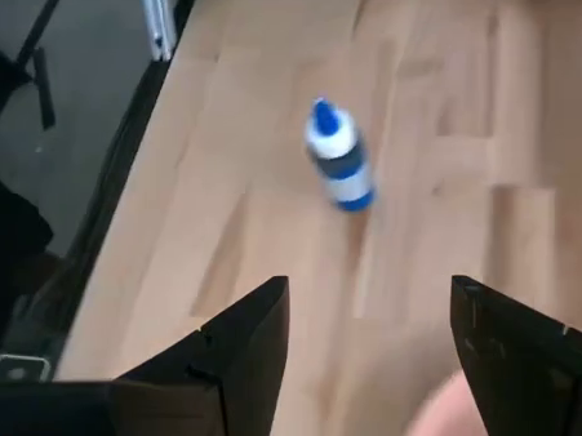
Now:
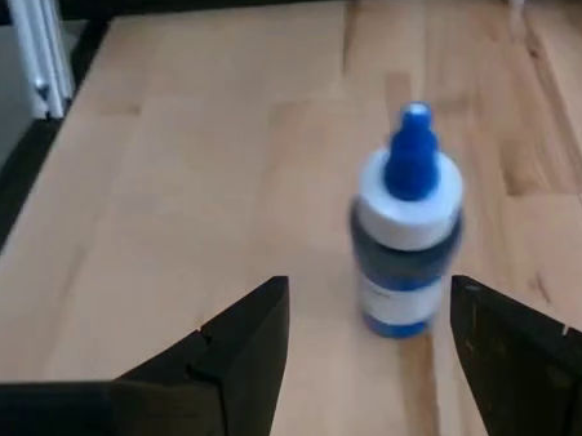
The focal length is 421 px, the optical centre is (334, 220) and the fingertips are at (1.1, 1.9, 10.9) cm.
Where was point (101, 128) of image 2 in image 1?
[193, 70]
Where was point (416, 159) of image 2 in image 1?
[326, 121]
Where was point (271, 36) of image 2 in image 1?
[307, 6]
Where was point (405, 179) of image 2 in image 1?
[324, 126]
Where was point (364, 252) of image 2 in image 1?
[316, 159]
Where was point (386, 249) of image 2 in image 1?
[325, 159]
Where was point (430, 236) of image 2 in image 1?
[341, 151]
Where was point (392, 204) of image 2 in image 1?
[321, 138]
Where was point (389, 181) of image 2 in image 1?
[318, 127]
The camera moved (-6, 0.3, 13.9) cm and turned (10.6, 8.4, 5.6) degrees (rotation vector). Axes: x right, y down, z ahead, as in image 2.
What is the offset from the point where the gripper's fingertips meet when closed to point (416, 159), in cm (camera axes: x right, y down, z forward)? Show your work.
In image 1: (326, 121)
Lens distortion: small
Without the rotation = (326, 121) rotated by (-10.6, -8.4, -5.6) degrees = (259, 204)
Disparity in x = 259 - 416 = -157 px
Pixels from centre = 259 - 334 = -75 px
Depth = (focal length · move right - pixels from centre · move ahead) / disparity = (421 · (-6) - (-75) · 13.9) / (-157) = (-2526 - (-1042.5)) / (-157) = -1483.5 / (-157) = 9.4 cm
Right of the camera = (x - centre x) · depth / focal length = (416 - 334) · 9.4 / 421 = 1.8 cm
Down from the camera = (y - centre y) · depth / focal length = (159 - 220) · 9.4 / 421 = -1.4 cm
From the fingertips = (right, down, depth) - fingertips = (1.8, -1.4, 9.4) - (1.1, 1.9, 10.9) = (0.7, -3.3, -1.5) cm
Between the fingers? no
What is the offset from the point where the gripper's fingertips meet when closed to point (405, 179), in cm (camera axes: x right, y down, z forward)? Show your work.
In image 1: (324, 126)
Lens distortion: small
Without the rotation = (324, 126) rotated by (-10.6, -8.4, -5.6) degrees = (257, 209)
Disparity in x = 257 - 405 = -148 px
Pixels from centre = 257 - 334 = -77 px
Depth = (focal length · move right - pixels from centre · move ahead) / disparity = (421 · (-6) - (-77) · 13.9) / (-148) = (-2526 - (-1070.3)) / (-148) = -1455.7 / (-148) = 9.8 cm
Right of the camera = (x - centre x) · depth / focal length = (405 - 334) · 9.8 / 421 = 1.7 cm
Down from the camera = (y - centre y) · depth / focal length = (179 - 220) · 9.8 / 421 = -1.0 cm
From the fingertips = (right, down, depth) - fingertips = (1.7, -1.0, 9.8) - (1.1, 1.9, 10.9) = (0.6, -2.9, -1.1) cm
Between the fingers? no
